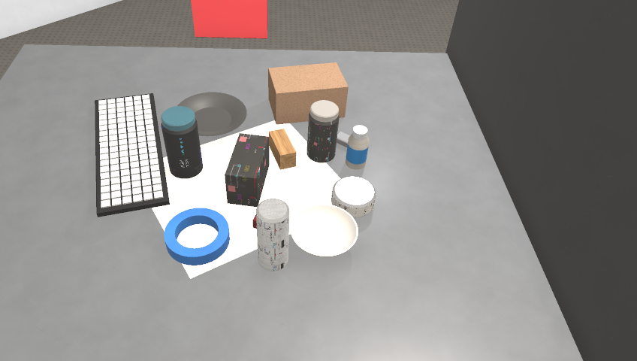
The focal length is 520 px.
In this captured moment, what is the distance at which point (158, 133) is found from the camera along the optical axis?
3.669 feet

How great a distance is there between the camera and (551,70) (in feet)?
2.97

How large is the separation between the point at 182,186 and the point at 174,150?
0.08 m

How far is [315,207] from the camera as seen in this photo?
0.97 meters

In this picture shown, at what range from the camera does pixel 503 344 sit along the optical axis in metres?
0.82

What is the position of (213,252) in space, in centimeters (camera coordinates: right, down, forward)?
(-18.0, 12.3, 89.2)

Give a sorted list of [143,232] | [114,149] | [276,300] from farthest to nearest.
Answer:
1. [114,149]
2. [143,232]
3. [276,300]

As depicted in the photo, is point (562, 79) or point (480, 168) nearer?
point (562, 79)

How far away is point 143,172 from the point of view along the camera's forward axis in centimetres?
102.8

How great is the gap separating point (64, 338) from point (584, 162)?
84.5 centimetres

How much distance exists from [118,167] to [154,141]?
3.91 inches

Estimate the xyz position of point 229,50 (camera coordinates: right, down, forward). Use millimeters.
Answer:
(-240, -350, 1401)

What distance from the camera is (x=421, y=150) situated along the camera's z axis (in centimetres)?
115.1

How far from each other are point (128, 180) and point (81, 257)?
17.8 centimetres

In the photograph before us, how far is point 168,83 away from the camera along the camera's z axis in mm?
1278

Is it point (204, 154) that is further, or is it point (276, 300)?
point (204, 154)

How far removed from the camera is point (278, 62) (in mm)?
1375

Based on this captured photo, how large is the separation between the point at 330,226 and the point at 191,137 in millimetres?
309

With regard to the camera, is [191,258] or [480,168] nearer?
[191,258]

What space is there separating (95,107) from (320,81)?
1.673 ft

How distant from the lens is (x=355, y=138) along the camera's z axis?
3.433 ft

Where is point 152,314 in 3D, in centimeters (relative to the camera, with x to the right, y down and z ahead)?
(-26.4, 21.4, 82.6)

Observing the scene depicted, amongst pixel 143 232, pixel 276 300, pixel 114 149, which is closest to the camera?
pixel 276 300
